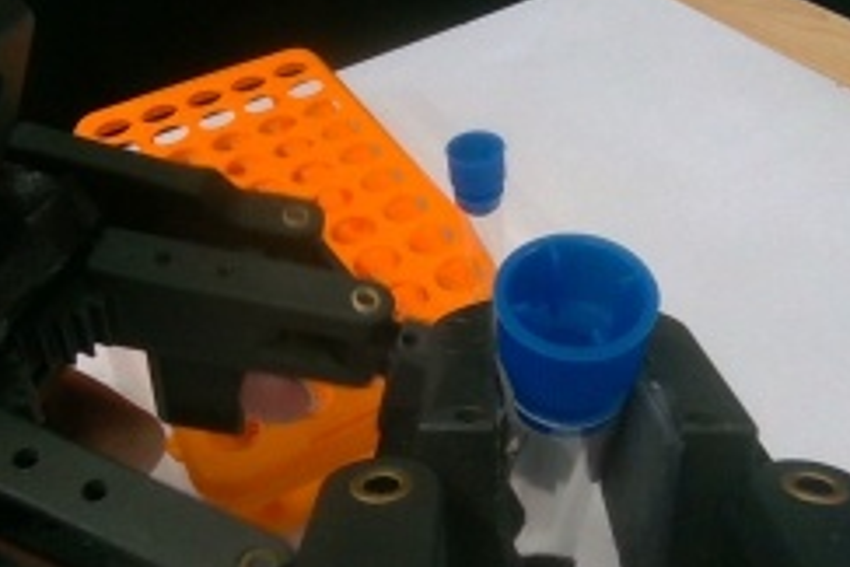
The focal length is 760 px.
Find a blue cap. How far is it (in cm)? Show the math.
Location: (477, 148)
Endpoints: (473, 131), (473, 211)
Size in the image = 211 - 131 = 80 px
Actual size: about 2.2 cm
Depth = focal length * actual size / size in the image = 760 * 2.2 / 80 = 20.9 cm
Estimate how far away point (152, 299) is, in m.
0.12
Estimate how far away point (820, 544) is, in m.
0.06
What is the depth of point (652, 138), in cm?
40.0
